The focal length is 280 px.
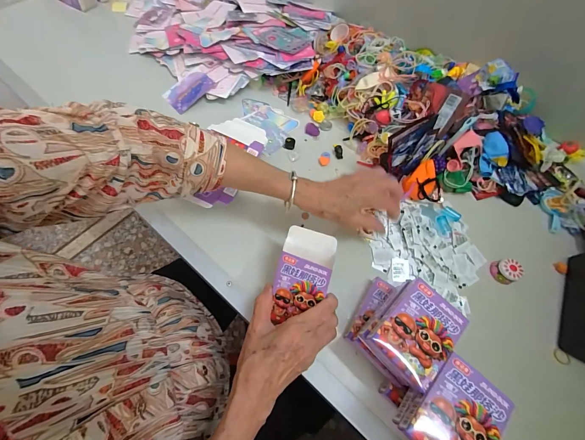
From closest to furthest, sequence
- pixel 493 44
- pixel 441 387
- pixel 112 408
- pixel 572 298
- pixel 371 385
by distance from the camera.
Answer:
pixel 112 408 → pixel 441 387 → pixel 371 385 → pixel 572 298 → pixel 493 44

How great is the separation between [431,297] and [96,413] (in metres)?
0.32

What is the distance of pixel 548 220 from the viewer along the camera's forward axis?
464 millimetres

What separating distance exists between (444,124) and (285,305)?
15.26 inches

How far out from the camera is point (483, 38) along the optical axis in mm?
597

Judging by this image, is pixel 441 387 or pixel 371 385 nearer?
pixel 441 387

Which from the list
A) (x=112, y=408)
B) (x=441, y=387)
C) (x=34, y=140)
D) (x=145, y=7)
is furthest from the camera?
(x=145, y=7)

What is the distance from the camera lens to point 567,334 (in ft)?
1.32

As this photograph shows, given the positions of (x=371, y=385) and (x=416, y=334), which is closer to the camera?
(x=416, y=334)

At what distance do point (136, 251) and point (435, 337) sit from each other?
1.05m

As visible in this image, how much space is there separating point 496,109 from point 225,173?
0.47 m

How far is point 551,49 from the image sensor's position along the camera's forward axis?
54.5 centimetres

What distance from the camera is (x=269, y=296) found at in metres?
0.34

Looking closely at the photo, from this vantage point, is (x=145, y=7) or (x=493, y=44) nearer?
(x=493, y=44)

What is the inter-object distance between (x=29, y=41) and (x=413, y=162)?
0.87 meters

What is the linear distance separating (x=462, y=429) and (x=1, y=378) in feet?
1.14

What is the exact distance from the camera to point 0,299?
0.18 m

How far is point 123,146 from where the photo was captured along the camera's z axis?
0.874 ft

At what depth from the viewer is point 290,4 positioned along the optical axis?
651 millimetres

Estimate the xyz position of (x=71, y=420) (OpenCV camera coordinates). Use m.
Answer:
(-0.154, 0.139, 0.195)

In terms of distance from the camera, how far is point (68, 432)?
0.617 feet

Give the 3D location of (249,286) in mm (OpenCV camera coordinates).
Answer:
(-59, 91, 383)

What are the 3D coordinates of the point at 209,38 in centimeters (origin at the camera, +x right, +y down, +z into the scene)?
(-16.4, -35.7, 55.0)
